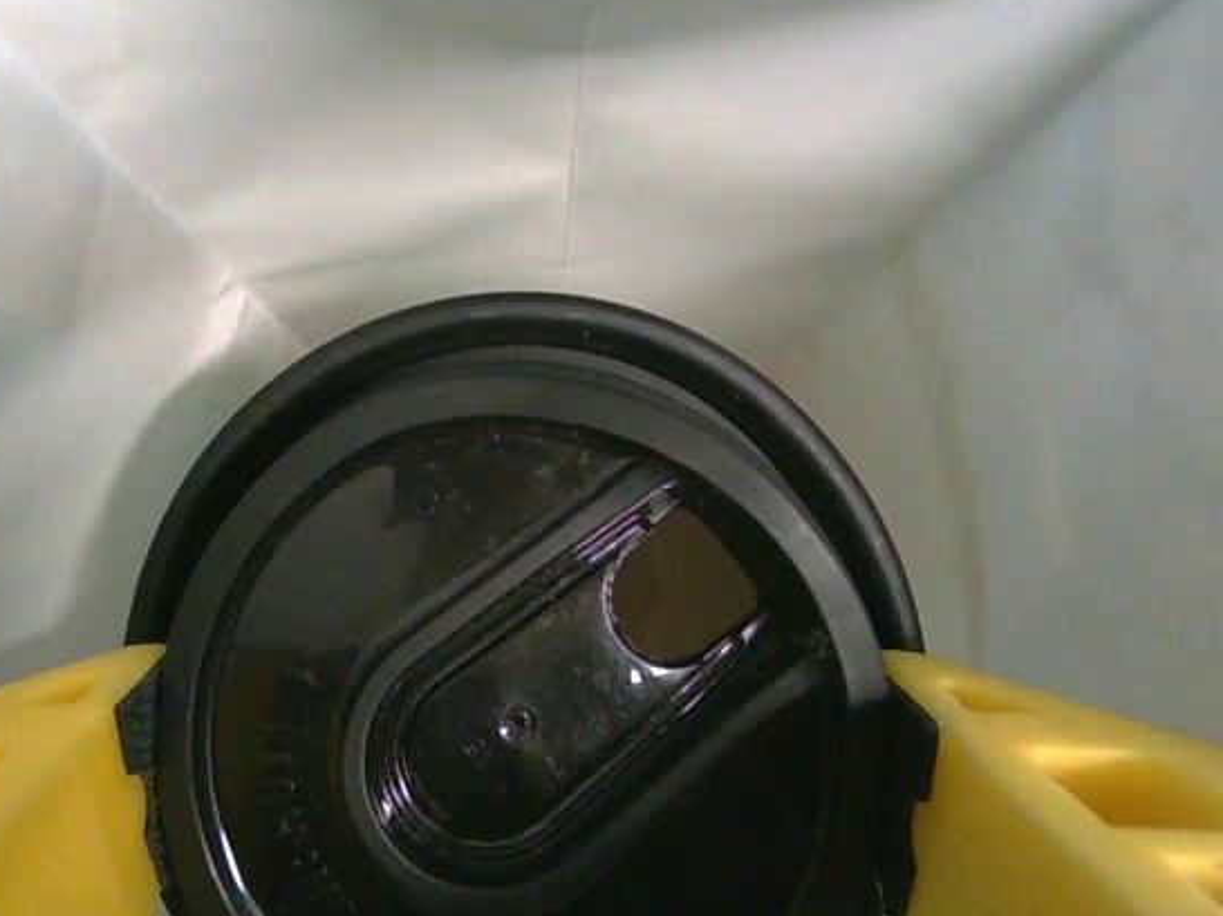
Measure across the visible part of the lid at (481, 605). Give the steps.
Actual span ≈ 8.1 cm
Opposite edges: (135, 605), (910, 605)
Span in pixels = 910 - 135 = 775 px
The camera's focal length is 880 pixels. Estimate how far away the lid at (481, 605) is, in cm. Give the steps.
Distance = focal length · actual span / span in pixels = 880 · 8.1 / 775 = 9.2 cm
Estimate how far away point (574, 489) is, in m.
0.09
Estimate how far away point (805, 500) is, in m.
0.09
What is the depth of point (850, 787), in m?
0.08
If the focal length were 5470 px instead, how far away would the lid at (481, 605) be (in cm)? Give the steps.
Distance = focal length · actual span / span in pixels = 5470 · 8.1 / 775 = 57.2 cm
